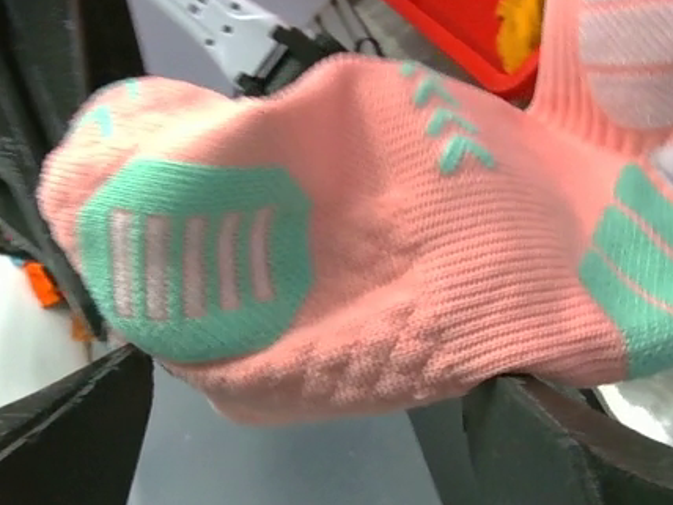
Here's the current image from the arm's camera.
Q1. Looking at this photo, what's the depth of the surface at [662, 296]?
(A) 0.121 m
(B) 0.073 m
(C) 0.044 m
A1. A

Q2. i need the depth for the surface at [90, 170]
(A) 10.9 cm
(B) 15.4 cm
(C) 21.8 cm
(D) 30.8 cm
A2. A

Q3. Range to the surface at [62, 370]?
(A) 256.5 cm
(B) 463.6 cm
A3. A

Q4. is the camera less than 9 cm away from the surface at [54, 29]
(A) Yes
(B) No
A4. B

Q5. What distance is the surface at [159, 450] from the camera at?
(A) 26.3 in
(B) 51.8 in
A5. A

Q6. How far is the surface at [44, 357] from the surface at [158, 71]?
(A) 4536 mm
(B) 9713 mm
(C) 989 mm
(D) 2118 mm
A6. D

